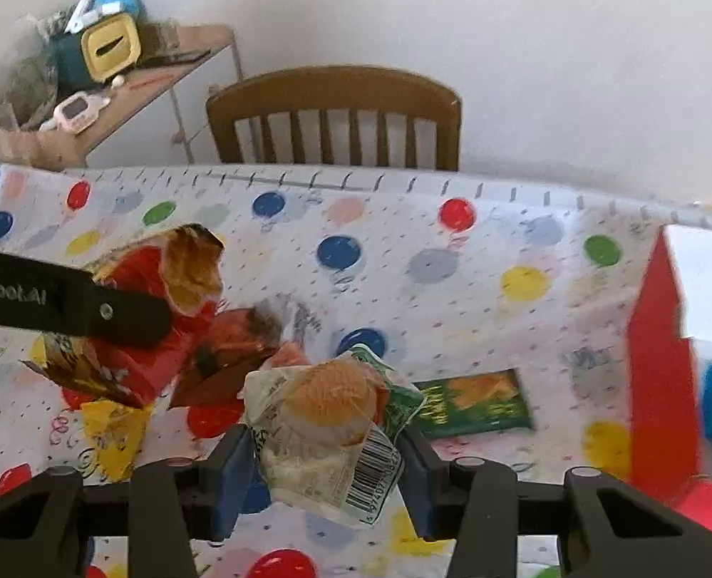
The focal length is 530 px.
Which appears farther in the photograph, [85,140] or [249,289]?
[85,140]

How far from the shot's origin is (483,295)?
45.1 centimetres

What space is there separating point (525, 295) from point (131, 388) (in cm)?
34.6

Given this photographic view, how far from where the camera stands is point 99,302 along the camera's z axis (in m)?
0.17

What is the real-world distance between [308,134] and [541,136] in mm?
571

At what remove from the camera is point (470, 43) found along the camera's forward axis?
1067mm

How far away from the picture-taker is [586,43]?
3.259ft

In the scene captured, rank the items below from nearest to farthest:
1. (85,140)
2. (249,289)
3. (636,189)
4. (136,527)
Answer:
(136,527), (249,289), (85,140), (636,189)

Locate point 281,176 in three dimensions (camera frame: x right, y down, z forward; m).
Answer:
(-0.089, -0.136, 0.629)

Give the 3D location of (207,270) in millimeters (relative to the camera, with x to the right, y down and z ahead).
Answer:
(-65, -8, 228)

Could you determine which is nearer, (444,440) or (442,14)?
(444,440)

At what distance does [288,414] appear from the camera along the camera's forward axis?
0.13 metres

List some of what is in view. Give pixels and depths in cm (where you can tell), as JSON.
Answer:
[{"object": "green cracker packet", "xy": [479, 404], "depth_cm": 35.4}, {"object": "dark red bag", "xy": [236, 361]}, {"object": "clear wrapped bun packet", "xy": [328, 425]}, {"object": "wooden chair", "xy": [336, 88], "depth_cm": 85.6}, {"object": "yellow packet", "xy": [114, 429], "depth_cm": 34.6}]

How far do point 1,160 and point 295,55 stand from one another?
2.421 ft

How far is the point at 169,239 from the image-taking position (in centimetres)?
21.6

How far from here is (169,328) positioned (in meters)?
0.21

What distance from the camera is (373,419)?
0.13 metres

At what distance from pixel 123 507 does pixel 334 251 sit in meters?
0.44
